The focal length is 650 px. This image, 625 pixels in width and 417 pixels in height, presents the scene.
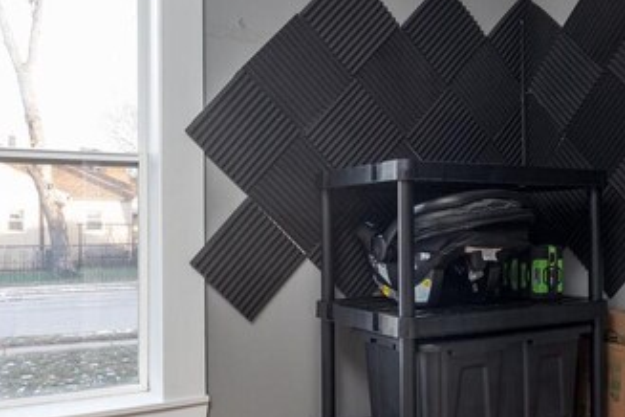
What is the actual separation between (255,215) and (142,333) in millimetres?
513

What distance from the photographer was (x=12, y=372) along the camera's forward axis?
1.99m

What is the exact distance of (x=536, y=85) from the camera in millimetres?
2580

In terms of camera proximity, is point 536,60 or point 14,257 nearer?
point 14,257

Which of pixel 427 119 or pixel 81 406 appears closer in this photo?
pixel 81 406

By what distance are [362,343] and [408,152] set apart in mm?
722

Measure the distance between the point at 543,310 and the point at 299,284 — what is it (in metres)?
0.82

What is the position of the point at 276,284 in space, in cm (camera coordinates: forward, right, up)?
(221, -12, -25)

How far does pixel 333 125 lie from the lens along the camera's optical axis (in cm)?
230

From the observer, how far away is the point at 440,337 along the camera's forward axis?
1.81 metres

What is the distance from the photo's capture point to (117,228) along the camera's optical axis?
2117 millimetres

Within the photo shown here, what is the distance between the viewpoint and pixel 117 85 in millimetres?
2137

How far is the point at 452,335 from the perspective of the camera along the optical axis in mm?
1817

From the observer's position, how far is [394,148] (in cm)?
239

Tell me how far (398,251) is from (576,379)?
2.63ft

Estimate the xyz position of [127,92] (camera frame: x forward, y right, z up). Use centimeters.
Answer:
(215, -58, 36)

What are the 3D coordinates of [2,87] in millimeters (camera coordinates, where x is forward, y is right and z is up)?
(2012, -888, 350)

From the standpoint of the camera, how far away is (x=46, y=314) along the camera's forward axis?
80.0 inches

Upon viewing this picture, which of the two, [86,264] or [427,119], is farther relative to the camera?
[427,119]

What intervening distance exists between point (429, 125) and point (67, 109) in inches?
48.6

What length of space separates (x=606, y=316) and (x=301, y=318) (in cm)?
103
